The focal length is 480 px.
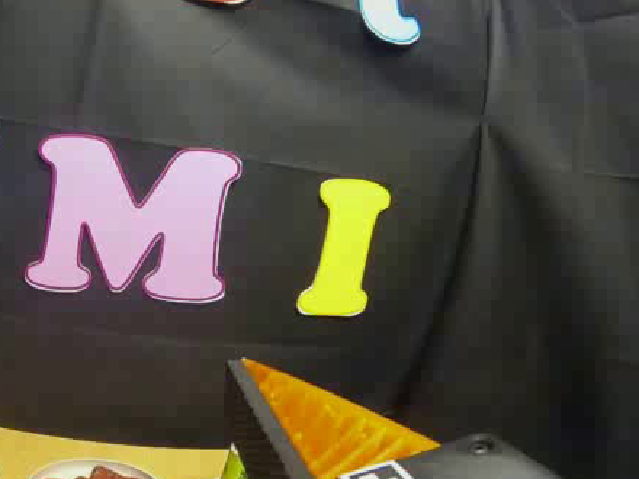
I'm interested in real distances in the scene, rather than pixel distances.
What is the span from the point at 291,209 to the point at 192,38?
399 mm

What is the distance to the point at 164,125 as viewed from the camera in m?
0.760

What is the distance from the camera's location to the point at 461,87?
101.6 centimetres

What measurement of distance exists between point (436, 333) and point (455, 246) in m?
0.221

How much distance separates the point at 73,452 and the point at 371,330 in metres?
0.622

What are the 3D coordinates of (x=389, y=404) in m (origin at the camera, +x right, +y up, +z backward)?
(0.195, -0.427, -1.045)

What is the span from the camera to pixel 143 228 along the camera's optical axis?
2.517 ft

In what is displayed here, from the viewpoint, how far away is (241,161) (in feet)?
2.703

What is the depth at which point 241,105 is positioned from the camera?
0.812 m

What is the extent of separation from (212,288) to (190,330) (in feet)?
0.318

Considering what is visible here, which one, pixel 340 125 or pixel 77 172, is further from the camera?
pixel 340 125

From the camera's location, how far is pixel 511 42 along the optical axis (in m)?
1.029

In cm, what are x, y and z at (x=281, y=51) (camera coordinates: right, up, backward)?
(-5.1, 39.7, -83.3)

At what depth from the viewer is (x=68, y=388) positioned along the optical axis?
2.461 ft

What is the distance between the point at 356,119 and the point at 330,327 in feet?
1.505

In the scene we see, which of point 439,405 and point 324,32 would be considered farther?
point 439,405

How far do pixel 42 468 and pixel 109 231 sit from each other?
0.465 m

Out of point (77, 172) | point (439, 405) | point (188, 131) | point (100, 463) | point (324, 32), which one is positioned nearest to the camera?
point (100, 463)

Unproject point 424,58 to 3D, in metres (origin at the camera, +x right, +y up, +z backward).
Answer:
(0.262, 0.425, -0.968)

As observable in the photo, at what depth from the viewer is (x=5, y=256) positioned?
26.61 inches

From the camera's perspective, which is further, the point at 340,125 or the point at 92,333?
the point at 340,125

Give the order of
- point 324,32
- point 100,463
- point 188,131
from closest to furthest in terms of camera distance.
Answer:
point 100,463
point 188,131
point 324,32

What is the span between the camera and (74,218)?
718 millimetres
